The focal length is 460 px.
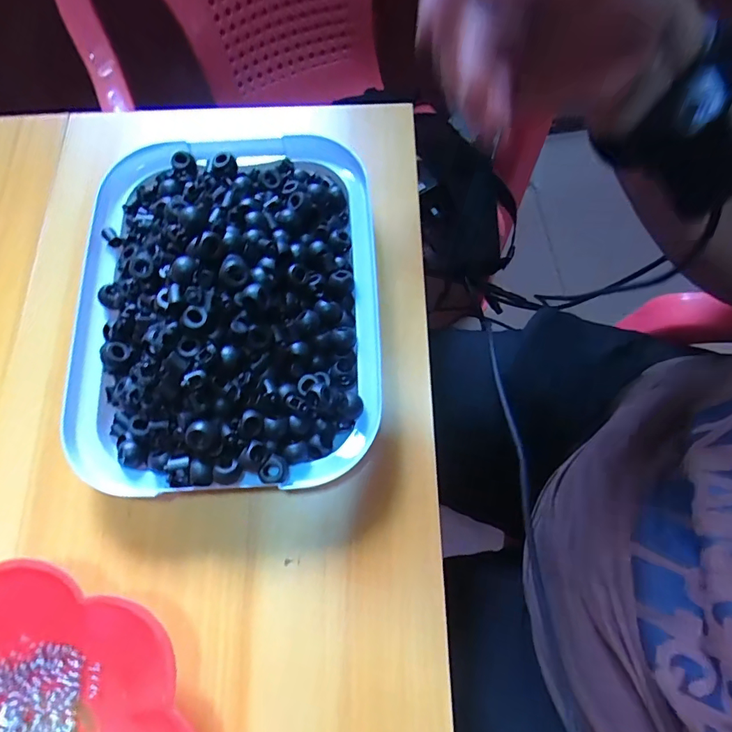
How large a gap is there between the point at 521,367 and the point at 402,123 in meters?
0.24

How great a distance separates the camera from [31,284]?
35.0 centimetres

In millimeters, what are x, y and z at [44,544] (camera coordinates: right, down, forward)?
(-207, 114, 293)

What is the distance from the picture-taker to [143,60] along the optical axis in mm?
553

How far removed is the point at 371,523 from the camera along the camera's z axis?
0.29m

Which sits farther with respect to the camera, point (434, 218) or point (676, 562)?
point (434, 218)

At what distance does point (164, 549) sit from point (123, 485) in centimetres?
4.9

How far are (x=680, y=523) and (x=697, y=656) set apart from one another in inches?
2.47

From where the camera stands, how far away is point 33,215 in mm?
369

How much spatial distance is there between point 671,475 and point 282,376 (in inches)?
9.42

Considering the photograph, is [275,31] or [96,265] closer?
[96,265]

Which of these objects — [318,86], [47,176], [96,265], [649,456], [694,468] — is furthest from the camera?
[318,86]

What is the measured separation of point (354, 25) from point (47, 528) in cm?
71.0

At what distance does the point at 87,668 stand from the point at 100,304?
0.23m

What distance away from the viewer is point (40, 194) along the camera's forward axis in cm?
37.5

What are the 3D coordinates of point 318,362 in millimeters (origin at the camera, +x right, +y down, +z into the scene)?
(-33, -2, 312)

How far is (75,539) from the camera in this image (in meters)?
0.29

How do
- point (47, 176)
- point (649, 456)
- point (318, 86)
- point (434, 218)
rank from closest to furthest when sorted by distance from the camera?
point (649, 456), point (47, 176), point (434, 218), point (318, 86)

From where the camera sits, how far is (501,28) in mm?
203

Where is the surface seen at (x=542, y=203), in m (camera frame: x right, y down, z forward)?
(0.399, -0.368, 1.031)

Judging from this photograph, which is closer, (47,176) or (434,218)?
(47,176)

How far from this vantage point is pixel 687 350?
401 mm

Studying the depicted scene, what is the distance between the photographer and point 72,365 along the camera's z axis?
0.30m
